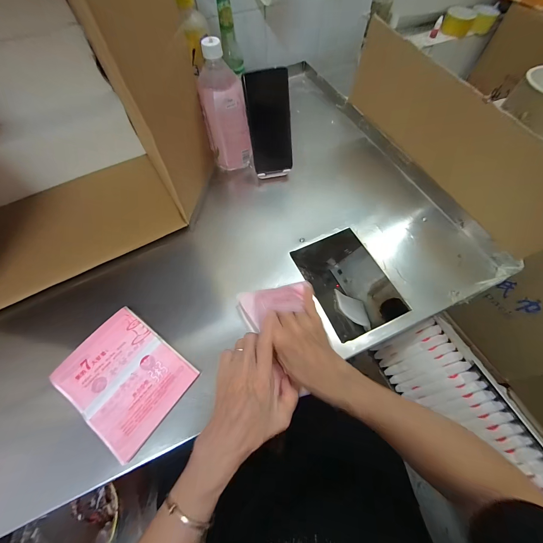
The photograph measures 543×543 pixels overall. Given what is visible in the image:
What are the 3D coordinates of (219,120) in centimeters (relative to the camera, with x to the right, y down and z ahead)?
(-9.2, -26.4, 42.3)

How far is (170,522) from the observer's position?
24.8cm

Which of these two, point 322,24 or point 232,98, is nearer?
point 232,98

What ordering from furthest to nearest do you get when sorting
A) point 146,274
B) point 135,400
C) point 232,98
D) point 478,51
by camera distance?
point 478,51 > point 146,274 > point 232,98 > point 135,400

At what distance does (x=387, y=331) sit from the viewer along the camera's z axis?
36.4 centimetres

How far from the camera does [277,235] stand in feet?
1.774

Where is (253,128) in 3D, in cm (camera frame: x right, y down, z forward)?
(-3.3, -26.1, 44.2)

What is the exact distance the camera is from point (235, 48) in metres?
0.468

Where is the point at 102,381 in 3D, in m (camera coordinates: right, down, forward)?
(-0.228, 0.148, 0.328)

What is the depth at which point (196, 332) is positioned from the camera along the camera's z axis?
1.779ft

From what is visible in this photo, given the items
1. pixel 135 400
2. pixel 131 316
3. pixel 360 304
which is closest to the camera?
pixel 135 400

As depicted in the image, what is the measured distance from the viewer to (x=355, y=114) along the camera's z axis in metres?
0.565

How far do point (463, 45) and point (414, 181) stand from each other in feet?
2.682

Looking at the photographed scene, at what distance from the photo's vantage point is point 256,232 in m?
0.536

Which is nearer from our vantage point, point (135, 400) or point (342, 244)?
point (135, 400)

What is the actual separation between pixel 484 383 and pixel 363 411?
20.8 cm

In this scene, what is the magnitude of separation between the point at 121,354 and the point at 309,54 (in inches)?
32.19

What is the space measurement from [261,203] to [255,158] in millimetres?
89

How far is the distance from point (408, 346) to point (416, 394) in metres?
0.075

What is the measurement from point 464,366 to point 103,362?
526 mm

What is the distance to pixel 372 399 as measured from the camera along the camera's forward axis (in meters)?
0.285

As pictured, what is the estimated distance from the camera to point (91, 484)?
2.380 ft
